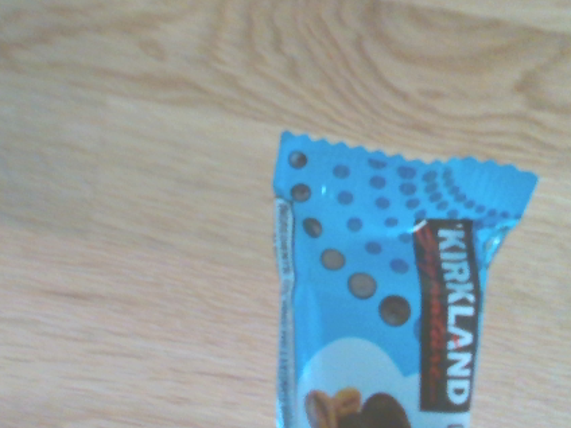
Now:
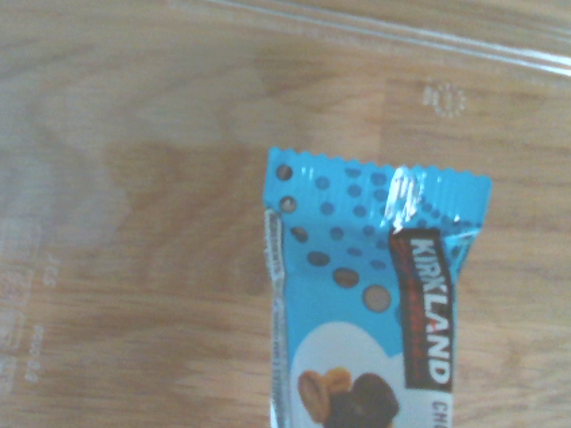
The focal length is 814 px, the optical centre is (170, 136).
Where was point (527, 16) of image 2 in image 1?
out of view
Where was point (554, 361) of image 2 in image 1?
out of view
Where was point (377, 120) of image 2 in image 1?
out of view
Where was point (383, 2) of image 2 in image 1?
out of view
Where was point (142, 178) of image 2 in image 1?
out of view
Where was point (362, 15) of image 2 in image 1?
out of view
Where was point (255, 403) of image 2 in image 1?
out of view
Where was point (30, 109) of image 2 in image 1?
out of view
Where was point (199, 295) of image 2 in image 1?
out of view
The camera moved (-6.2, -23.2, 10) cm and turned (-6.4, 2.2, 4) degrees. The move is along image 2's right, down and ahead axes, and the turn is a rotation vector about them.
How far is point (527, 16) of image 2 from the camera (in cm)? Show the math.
Match in image 1: out of view, so can't triangulate
Estimated depth ≈ 18.7 cm
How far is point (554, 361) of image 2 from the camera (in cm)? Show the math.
Match in image 1: out of view, so can't triangulate
Estimated depth ≈ 18.7 cm
